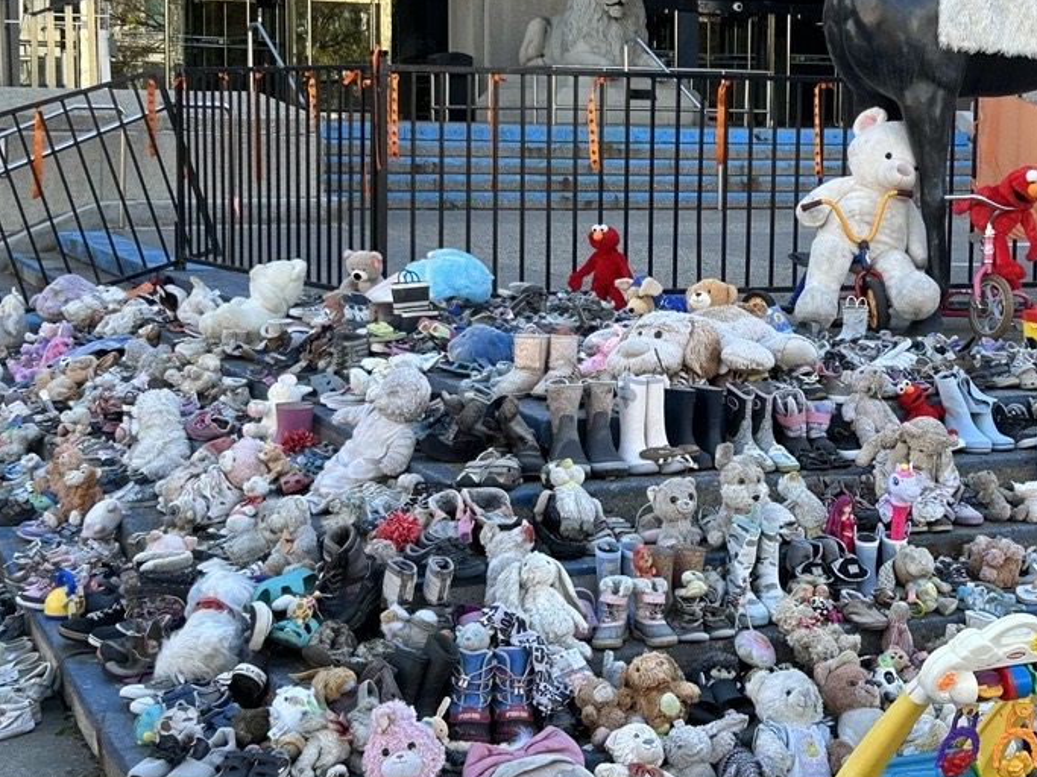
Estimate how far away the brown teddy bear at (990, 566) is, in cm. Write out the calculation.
Edge pixels: (963, 555), (1024, 555)
Physical span ≈ 19.0 cm
Apparent span = 1024 − 963 = 61 px
Focal length ≈ 1600 px
Distance from the camera = focal length × physical span ÷ apparent span = 1600 × 19.0 ÷ 61 = 498.4 cm
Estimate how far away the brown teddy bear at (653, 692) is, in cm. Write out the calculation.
Edge pixels: (631, 659), (682, 718)
Physical span ≈ 20.7 cm
Apparent span = √((682 − 631)² + (718 − 659)²) = 78 px
Distance from the camera = focal length × physical span ÷ apparent span = 1600 × 20.7 ÷ 78 = 424.6 cm
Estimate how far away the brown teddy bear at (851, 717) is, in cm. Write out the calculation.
Edge pixels: (817, 663), (838, 768)
Physical span ≈ 29.0 cm
Apparent span = √((838 − 817)² + (768 − 663)²) = 107 px
Distance from the camera = focal length × physical span ÷ apparent span = 1600 × 29.0 ÷ 107 = 433.6 cm
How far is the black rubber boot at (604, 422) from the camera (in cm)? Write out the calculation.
Edge pixels: (595, 379), (607, 475)
Physical span ≈ 31.5 cm
Apparent span = √((607 − 595)² + (475 − 379)²) = 97 px
Distance from the camera = focal length × physical span ÷ apparent span = 1600 × 31.5 ÷ 97 = 519.6 cm
